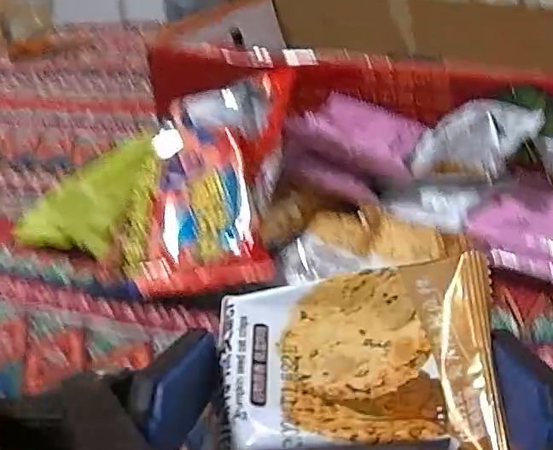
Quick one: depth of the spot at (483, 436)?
I'd say 11.3 centimeters.
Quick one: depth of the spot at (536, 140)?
I'd say 34.6 centimeters.
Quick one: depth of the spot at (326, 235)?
I'd say 32.0 centimeters.
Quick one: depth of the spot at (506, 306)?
I'd say 28.6 centimeters.
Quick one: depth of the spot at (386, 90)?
I'd say 40.4 centimeters.
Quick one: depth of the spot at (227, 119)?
I'd say 34.5 centimeters.
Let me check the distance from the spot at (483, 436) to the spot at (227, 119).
It comes to 26.1 centimeters.
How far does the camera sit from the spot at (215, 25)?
Estimated at 55.1 centimeters.
